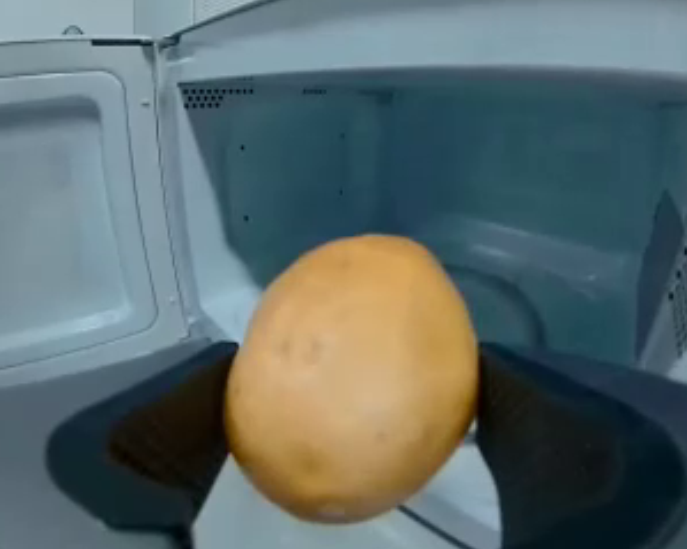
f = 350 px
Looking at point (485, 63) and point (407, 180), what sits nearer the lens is point (485, 63).
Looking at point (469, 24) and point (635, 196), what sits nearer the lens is point (469, 24).
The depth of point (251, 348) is 3.3 inches.
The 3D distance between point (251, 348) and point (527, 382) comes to 2.4 inches.
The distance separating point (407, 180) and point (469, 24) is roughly 13.2 inches.
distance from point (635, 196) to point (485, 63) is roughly 11.0 inches
